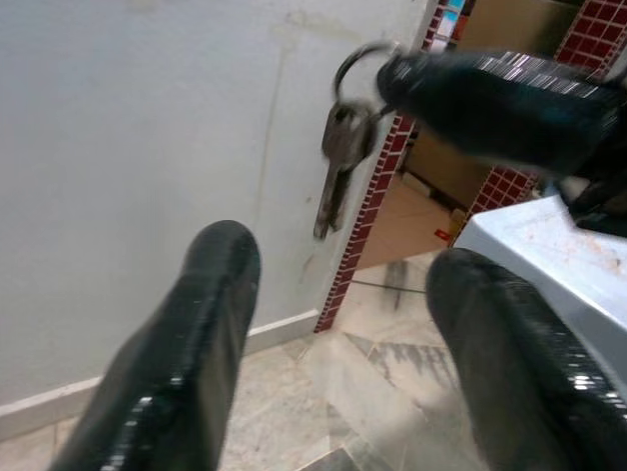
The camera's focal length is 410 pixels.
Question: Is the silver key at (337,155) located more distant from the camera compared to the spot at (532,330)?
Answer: Yes.

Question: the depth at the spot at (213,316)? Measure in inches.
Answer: 2.7

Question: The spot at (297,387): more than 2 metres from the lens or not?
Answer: No.

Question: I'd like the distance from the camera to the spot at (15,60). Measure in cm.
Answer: 46.6

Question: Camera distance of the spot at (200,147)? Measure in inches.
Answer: 26.1

